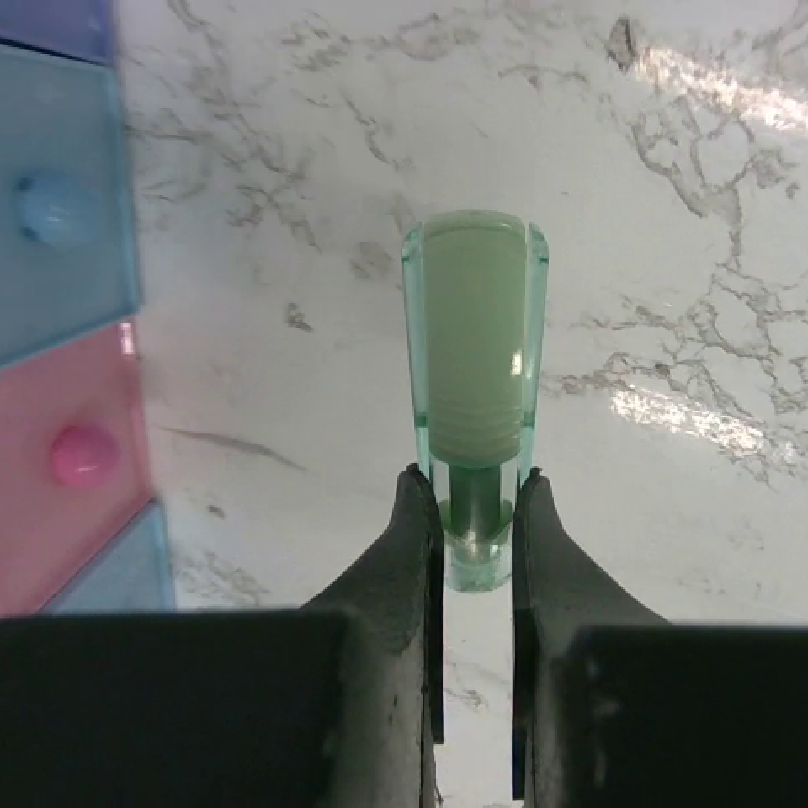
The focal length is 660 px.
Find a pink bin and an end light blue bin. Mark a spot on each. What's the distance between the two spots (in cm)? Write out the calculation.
Pink bin: at (47, 470), depth ≈ 18.7 cm
End light blue bin: at (39, 234), depth ≈ 16.7 cm
Offset in the image plane ≈ 6.3 cm
Depth offset = 18.7 − 16.7 = 2.0 cm
Distance = √(offset in the image plane² + depth offset²) = √(6.3² + 2.0²) = 6.6 cm
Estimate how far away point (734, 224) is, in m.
0.20
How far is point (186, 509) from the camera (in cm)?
24.8
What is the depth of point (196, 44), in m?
0.19
